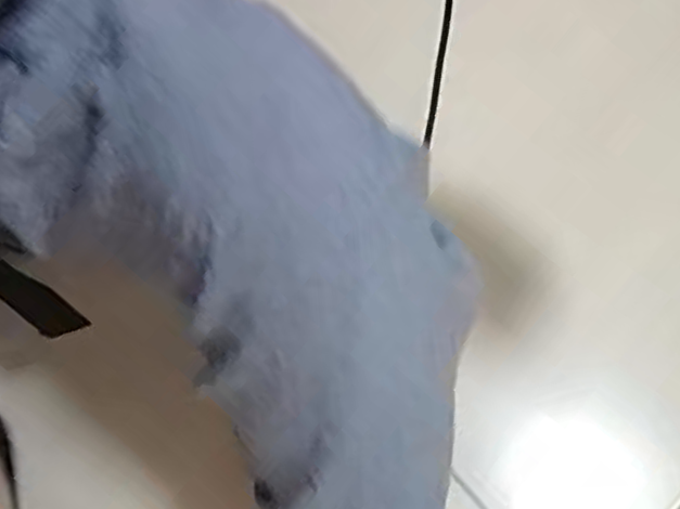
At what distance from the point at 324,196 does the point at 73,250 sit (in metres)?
0.16

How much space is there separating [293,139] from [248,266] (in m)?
0.05

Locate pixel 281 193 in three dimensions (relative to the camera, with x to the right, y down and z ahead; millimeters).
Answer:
(-21, -23, 271)

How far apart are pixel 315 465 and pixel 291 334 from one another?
93mm

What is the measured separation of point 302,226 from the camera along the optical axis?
0.28 metres

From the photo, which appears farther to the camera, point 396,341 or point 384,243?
point 396,341

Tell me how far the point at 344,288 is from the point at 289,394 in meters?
0.07

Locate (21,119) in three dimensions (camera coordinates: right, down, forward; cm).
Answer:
(-14.5, -6.2, 33.3)

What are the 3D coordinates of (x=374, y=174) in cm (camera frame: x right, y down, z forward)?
(1.3, -3.1, 28.4)

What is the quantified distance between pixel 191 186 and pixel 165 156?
17 mm

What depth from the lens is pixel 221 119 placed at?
0.881 ft

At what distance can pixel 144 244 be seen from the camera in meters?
0.33

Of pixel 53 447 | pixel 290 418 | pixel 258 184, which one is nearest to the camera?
pixel 258 184

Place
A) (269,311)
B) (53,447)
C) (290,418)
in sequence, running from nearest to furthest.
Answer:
1. (269,311)
2. (290,418)
3. (53,447)

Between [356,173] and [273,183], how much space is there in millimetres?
32

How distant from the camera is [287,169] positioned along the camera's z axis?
10.55 inches

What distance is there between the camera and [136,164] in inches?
11.62

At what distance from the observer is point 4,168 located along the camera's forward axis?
13.94 inches

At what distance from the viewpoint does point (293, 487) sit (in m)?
0.40

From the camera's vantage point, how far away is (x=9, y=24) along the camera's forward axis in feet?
1.15

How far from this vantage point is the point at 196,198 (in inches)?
10.96

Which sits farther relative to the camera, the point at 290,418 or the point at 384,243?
the point at 290,418
